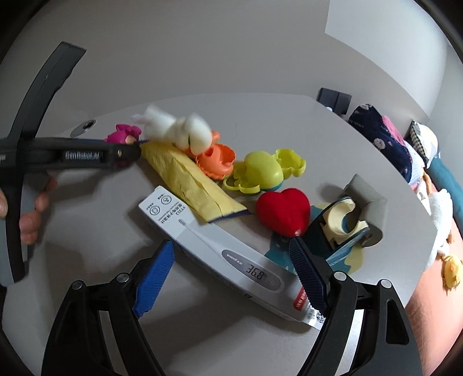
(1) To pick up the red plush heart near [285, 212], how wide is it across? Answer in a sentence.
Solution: The red plush heart near [285, 212] has a width of 4.4 centimetres.
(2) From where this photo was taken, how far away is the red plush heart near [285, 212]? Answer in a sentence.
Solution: The camera is separated from the red plush heart near [285, 212] by 13.8 centimetres.
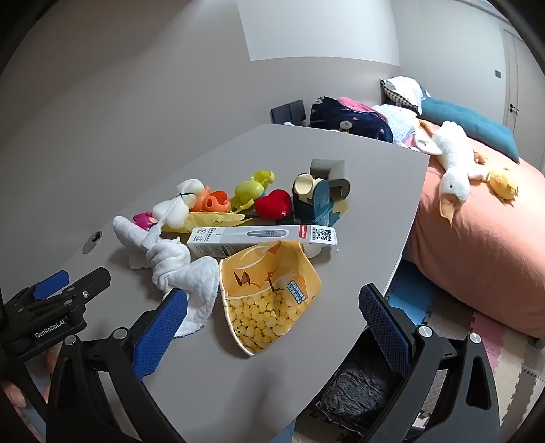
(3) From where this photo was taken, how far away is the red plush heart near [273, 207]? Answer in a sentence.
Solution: The camera is separated from the red plush heart near [273, 207] by 25.7 centimetres.
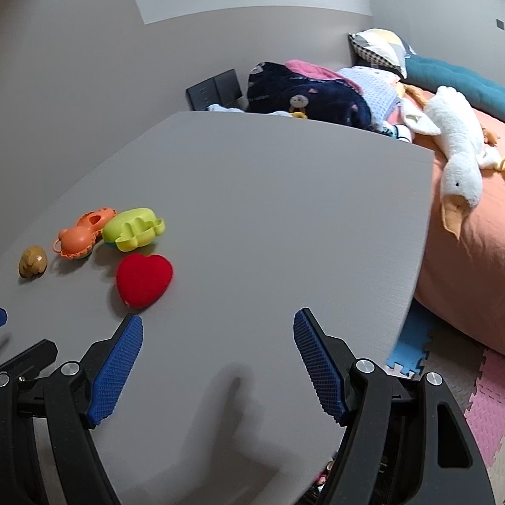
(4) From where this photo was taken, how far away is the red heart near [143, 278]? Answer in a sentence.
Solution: The camera is separated from the red heart near [143, 278] by 18.5 centimetres.
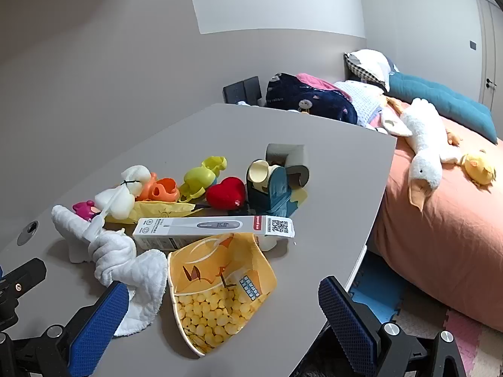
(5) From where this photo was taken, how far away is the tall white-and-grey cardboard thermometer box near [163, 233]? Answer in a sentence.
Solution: The camera is separated from the tall white-and-grey cardboard thermometer box near [163, 233] by 23.0 centimetres.
